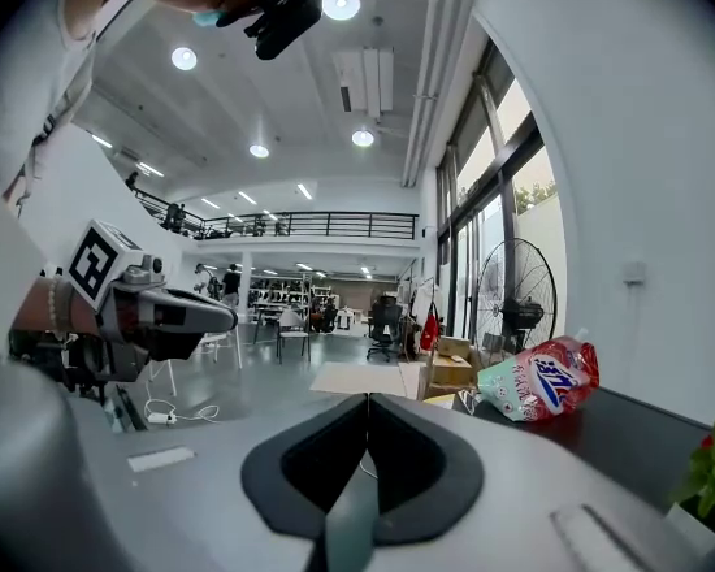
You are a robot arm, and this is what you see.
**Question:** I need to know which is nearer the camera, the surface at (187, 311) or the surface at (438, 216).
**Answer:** surface at (187, 311)

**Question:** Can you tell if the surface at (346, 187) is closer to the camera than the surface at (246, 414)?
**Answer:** No

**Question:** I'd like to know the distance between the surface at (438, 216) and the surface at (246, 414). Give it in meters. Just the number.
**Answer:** 4.80

